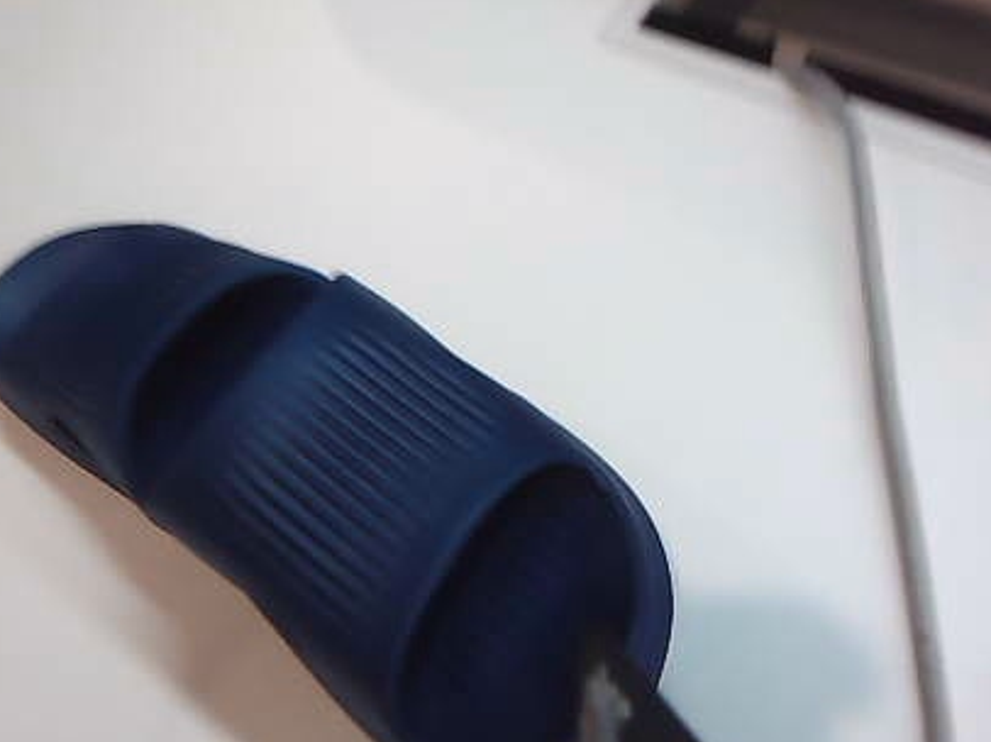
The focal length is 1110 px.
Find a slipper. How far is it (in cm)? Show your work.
Location: (430, 540)
Endpoints: (239, 587), (452, 354)
Size in pixels = √((452 − 239)² + (587 − 354)²) = 316 px
Real size ≈ 9.8 cm
Depth = focal length × real size ÷ size in pixels = 1110 × 9.8 ÷ 316 = 34.4 cm
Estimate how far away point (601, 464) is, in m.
0.349
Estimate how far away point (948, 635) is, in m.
0.352
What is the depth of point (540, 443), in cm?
34.0
